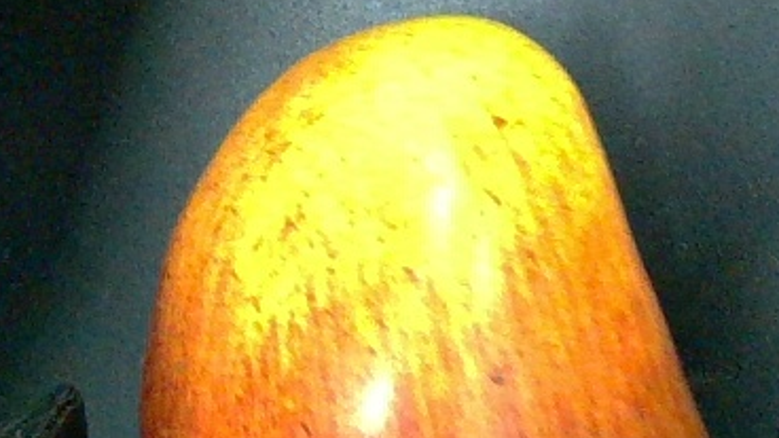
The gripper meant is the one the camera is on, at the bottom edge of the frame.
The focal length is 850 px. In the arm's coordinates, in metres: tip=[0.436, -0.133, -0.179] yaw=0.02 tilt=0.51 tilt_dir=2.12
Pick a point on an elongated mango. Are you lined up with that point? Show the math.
Elongated mango: at (428, 350)
Where the gripper would land: (428, 423)
Offset right in the image ~ 0.005 m
Offset up in the image ~ 0.015 m
Image right, in the arm's axes = (cos(yaw), sin(yaw)) = (cos(0.02), sin(0.02)) = (1.000, 0.020)
Image up, in the arm's axes = (-sin(yaw), cos(yaw)) = (-0.020, 1.000)
Move = offset right * image right + offset up * image up = 0.005 * (1.000, 0.020) + 0.015 * (-0.020, 1.000) = (0.005, 0.015) m
Goal = tip + move = (0.436, -0.133) + (0.005, 0.015) = (0.441, -0.118) m
Distance to move = sqrt(0.005**2 + 0.015**2) = 0.016 m
Lined up (within 0.02 m)? 0.016 < 0.02, so yes
